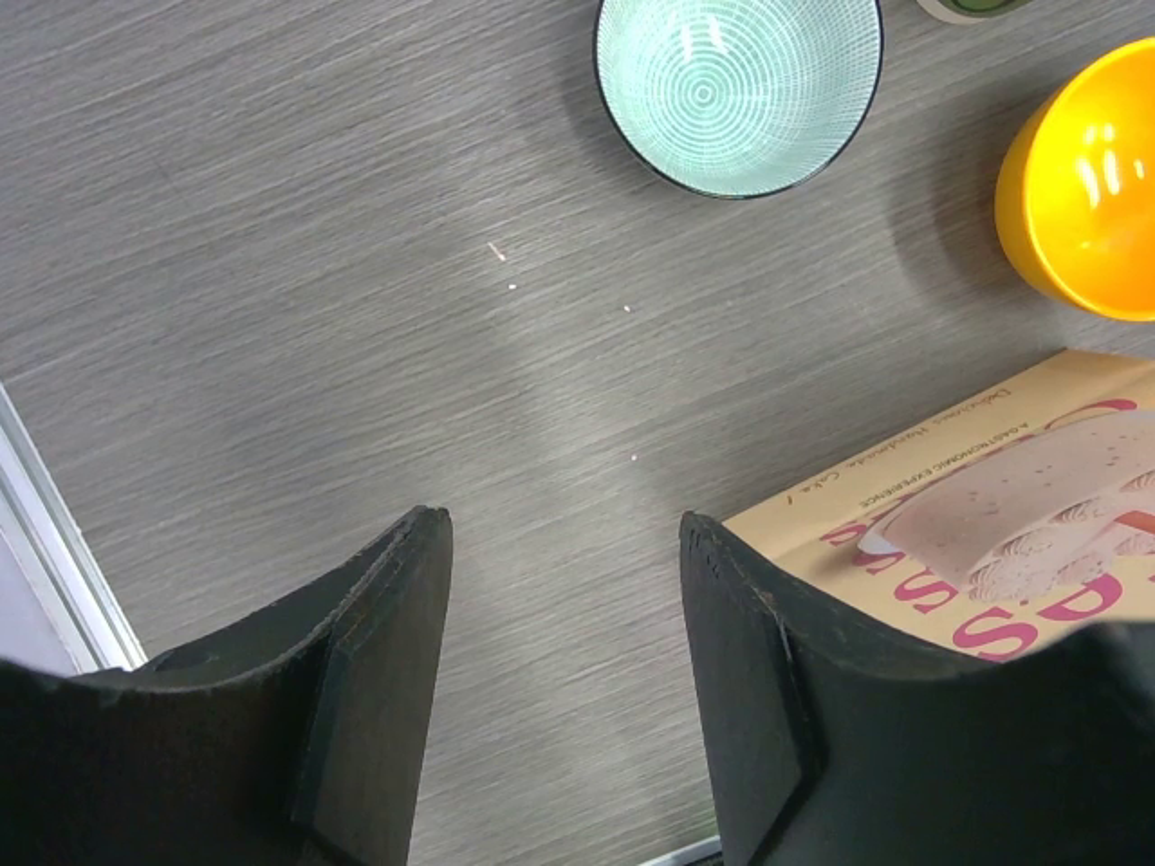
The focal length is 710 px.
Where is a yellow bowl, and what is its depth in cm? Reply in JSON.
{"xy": [1076, 193], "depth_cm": 32.4}
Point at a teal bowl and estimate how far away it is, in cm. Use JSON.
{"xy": [735, 98], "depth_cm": 31.6}
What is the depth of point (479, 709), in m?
0.372
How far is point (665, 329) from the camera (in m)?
0.344
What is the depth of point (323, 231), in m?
0.330
